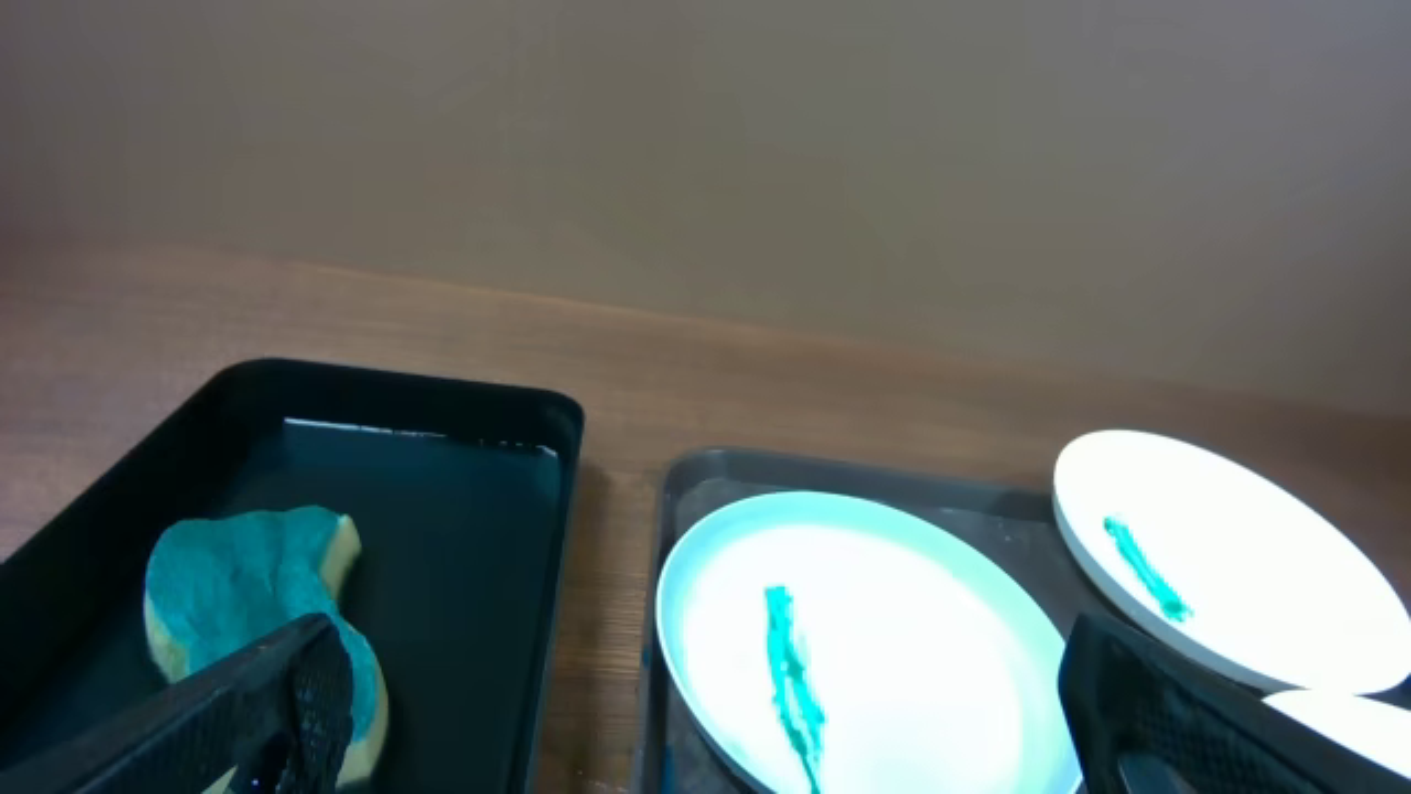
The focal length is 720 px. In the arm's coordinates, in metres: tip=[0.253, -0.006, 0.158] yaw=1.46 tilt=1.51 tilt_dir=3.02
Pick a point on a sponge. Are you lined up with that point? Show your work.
Sponge: pixel (248, 572)
Where the gripper would land, going straight down: below the image
Offset right in the image ≈ -0.148 m
Offset up in the image ≈ 0.129 m
Image right, in the arm's axes = (cos(yaw), sin(yaw)) = (cos(1.46), sin(1.46)) = (0.111, 0.994)
Image up, in the arm's axes = (-sin(yaw), cos(yaw)) = (-0.994, 0.111)
Move = offset right · image right + offset up · image up = -0.148 · (0.111, 0.994) + 0.129 · (-0.994, 0.111) = (-0.145, -0.133) m
Target = tip + move = (0.253, -0.006) + (-0.145, -0.133) = (0.108, -0.139) m
Distance to move = √((-0.145)² + (-0.133)²) = 0.197 m
Lined up (within 0.02 m)? 0.197 ≥ 0.02, so no
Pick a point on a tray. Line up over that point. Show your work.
Tray: pixel (433, 455)
Where the gripper would land, going straight down: below the image
Offset right in the image ≈ -0.123 m
Offset up in the image ≈ 0.256 m
Image right, in the arm's axes = (cos(yaw), sin(yaw)) = (cos(1.46), sin(1.46)) = (0.111, 0.994)
Image up, in the arm's axes = (-sin(yaw), cos(yaw)) = (-0.994, 0.111)
Move = offset right · image right + offset up · image up = -0.123 · (0.111, 0.994) + 0.256 · (-0.994, 0.111) = (-0.268, -0.094) m
Target = tip + move = (0.253, -0.006) + (-0.268, -0.094) = (-0.015, -0.100) m
Distance to move = √((-0.268)² + (-0.094)²) = 0.284 m
Lined up before the move (within 0.02 m)? 0.284 ≥ 0.02, so no
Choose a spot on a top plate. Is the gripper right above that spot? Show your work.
Top plate: pixel (1295, 625)
Where the gripper would land, going straight down: below the image
Offset right in the image ≈ 0.352 m
Offset up in the image ≈ 0.210 m
Image right, in the arm's axes = (cos(yaw), sin(yaw)) = (cos(1.46), sin(1.46)) = (0.111, 0.994)
Image up, in the arm's axes = (-sin(yaw), cos(yaw)) = (-0.994, 0.111)
Move = offset right · image right + offset up · image up = 0.352 · (0.111, 0.994) + 0.210 · (-0.994, 0.111) = (-0.170, 0.373) m
Target = tip + move = (0.253, -0.006) + (-0.170, 0.373) = (0.083, 0.367) m
Distance to move = √((-0.170)² + 0.373²) = 0.410 m
Lined up (within 0.02 m)? 0.410 ≥ 0.02, so no
